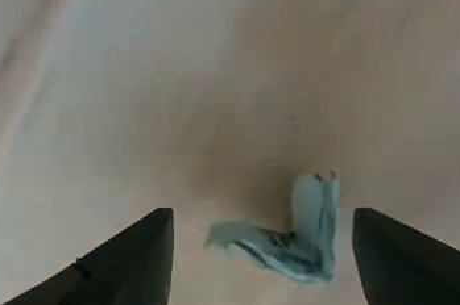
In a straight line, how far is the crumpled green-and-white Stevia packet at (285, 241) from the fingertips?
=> 0.004 meters
